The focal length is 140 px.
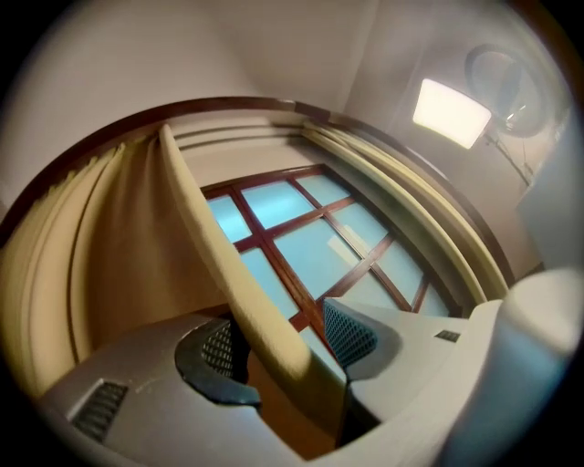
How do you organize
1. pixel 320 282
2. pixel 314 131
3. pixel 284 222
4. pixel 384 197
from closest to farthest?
pixel 320 282, pixel 284 222, pixel 384 197, pixel 314 131

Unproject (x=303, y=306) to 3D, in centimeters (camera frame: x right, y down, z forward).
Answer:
(3.4, 19.3, 32.3)

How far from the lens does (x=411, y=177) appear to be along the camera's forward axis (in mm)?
529

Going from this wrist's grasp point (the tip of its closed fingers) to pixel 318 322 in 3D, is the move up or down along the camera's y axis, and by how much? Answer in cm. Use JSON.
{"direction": "down", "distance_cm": 17.8}

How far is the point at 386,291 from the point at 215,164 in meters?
0.91

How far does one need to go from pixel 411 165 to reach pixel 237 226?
106.0cm

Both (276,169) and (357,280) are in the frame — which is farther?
(276,169)

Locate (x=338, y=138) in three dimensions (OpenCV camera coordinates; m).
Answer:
(0.306, -0.575, 0.740)

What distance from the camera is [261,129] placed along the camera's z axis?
0.77 meters

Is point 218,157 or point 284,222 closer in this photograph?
point 284,222

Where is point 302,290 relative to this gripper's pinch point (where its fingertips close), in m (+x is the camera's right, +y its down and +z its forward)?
(0.025, 0.108, 0.238)

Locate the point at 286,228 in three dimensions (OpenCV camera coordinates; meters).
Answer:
(-0.010, -0.006, 0.463)

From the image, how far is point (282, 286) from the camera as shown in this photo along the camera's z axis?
34.3 cm

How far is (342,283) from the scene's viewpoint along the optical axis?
384 millimetres

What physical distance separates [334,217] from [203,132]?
0.82 meters

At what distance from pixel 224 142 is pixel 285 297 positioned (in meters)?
0.88

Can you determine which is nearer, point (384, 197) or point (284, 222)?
point (284, 222)

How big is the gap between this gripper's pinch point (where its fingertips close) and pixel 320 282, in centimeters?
29.1

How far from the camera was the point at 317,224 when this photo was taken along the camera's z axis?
50.7 centimetres

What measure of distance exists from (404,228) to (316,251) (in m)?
0.53

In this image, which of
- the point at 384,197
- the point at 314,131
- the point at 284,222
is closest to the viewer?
the point at 284,222

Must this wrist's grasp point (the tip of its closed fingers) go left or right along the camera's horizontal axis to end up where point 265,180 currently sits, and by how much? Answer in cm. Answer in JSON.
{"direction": "left", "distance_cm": 11.6}

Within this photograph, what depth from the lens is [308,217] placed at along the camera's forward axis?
51.8 centimetres

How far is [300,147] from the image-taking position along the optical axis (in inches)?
37.53

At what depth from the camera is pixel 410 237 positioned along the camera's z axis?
1.863 feet

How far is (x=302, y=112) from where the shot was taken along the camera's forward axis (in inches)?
26.03

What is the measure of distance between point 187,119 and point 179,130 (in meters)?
0.07
